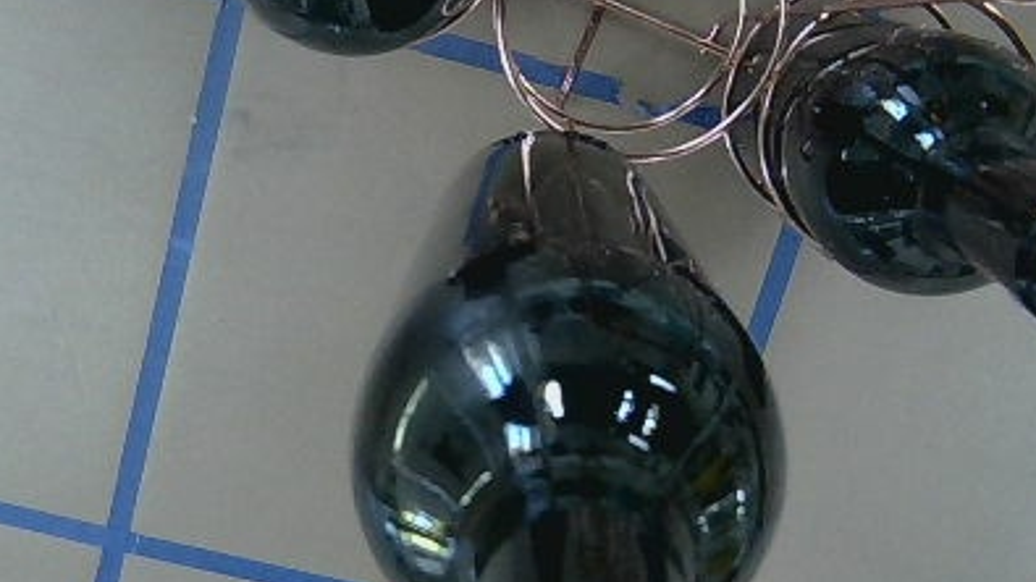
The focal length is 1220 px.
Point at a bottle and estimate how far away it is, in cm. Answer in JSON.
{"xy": [919, 150], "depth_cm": 30.6}
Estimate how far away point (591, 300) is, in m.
0.192
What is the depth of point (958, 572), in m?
0.537
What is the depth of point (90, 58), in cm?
47.4
